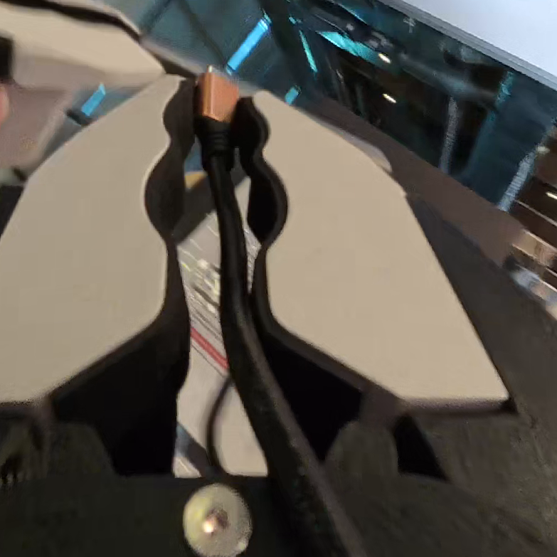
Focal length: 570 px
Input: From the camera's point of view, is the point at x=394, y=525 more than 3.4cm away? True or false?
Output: true
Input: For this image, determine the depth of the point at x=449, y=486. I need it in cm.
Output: 6.3cm
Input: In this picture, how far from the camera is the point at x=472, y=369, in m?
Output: 0.075m
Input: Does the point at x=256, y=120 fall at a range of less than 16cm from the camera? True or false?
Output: true
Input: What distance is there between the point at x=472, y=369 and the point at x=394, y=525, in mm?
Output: 23mm
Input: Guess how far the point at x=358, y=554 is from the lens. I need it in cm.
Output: 5.7cm
